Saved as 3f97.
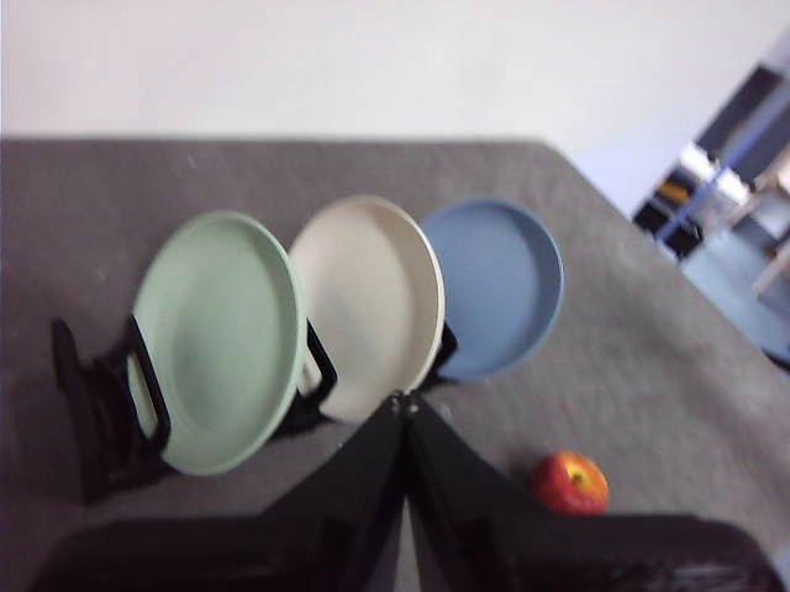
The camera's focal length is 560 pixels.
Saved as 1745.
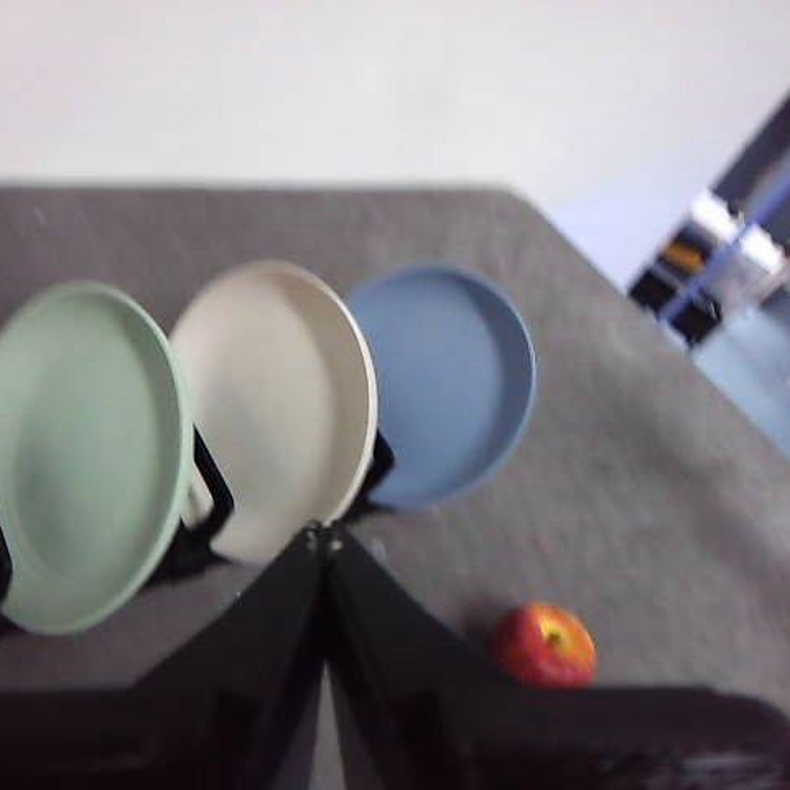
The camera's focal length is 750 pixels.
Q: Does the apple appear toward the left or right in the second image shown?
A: right
